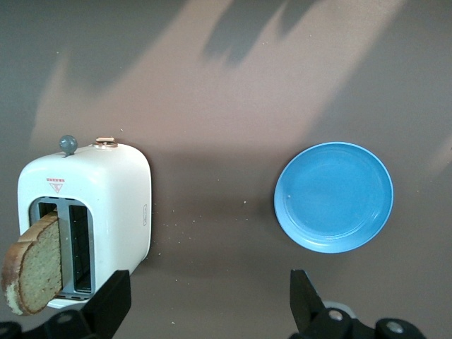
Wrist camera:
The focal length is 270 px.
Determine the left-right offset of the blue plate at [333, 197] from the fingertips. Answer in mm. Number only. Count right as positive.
+197
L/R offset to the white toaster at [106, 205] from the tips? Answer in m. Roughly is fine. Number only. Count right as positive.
-0.15
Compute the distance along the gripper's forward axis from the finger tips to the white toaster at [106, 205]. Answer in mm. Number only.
191
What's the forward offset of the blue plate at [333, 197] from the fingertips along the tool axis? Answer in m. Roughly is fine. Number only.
0.32
